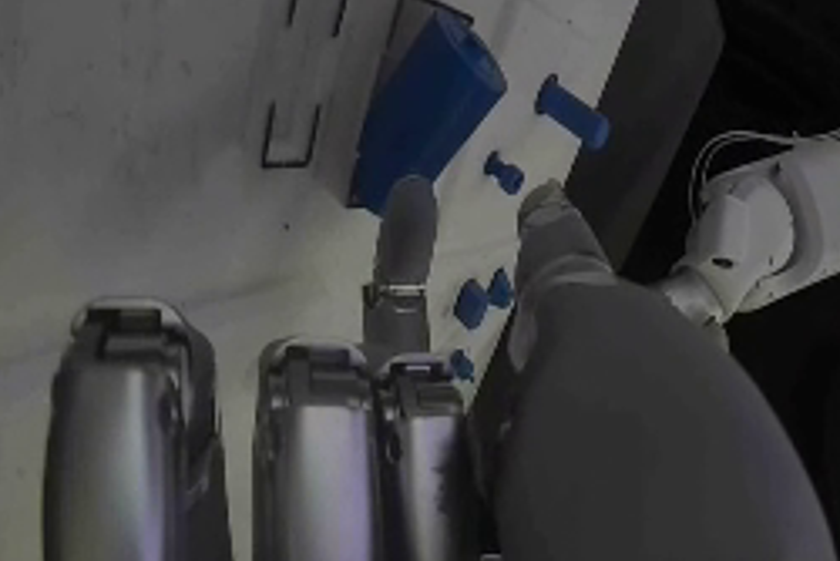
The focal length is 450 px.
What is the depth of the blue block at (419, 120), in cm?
14.8
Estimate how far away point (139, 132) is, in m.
0.102
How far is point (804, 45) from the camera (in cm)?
103.5
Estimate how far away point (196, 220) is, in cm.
13.2
